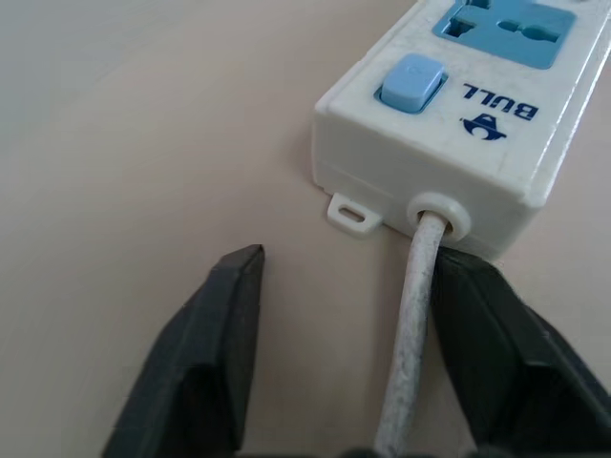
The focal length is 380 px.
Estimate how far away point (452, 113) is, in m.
0.09
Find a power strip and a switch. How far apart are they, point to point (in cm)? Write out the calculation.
Power strip: at (452, 121), depth ≈ 9.1 cm
Switch: at (414, 80), depth ≈ 9.3 cm
Difference across the image ≈ 1.4 cm
Depth difference = 9.3 − 9.1 = 0.2 cm
Straight-line distance = √(difference across the image² + depth difference²) = √(1.4² + 0.2²) = 1.4 cm
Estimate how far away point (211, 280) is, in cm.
7.6
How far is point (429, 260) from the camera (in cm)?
8.8
